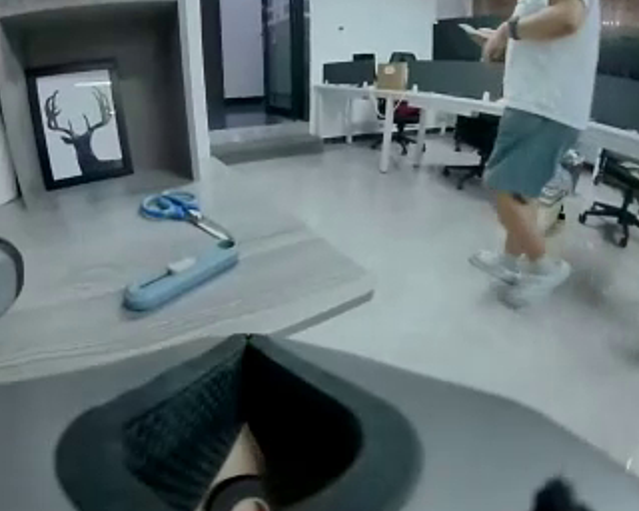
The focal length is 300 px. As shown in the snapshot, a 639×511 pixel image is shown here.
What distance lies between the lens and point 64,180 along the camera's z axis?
36.6 cm

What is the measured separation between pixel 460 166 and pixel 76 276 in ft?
10.327

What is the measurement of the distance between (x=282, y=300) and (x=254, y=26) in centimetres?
400.5

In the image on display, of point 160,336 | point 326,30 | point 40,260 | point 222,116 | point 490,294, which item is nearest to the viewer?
point 160,336

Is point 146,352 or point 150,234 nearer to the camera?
point 146,352

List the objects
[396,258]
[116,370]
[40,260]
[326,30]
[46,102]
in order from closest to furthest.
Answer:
[116,370]
[40,260]
[46,102]
[396,258]
[326,30]

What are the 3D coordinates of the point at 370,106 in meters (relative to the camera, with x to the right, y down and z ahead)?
(0.707, -1.841, 3.560)

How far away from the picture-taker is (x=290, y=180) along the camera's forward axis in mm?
2481

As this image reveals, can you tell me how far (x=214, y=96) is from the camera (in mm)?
3269

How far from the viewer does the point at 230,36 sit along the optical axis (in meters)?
2.931

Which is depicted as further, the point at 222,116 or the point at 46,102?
the point at 222,116

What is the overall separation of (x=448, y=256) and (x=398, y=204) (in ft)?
2.152

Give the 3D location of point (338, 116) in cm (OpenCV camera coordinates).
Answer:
(28.2, -167.4, 346.9)

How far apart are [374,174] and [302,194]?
840 millimetres

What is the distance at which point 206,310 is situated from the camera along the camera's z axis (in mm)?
208

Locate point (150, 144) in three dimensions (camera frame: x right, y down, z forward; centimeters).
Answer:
(-30.0, -19.3, 45.7)

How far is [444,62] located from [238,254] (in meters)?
2.343

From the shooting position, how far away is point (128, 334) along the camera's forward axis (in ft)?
0.581

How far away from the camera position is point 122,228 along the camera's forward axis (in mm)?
288

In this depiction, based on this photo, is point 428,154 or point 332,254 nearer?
point 332,254

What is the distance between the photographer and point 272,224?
0.323 m

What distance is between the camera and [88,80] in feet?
1.096

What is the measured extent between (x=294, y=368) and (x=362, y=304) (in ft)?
0.522
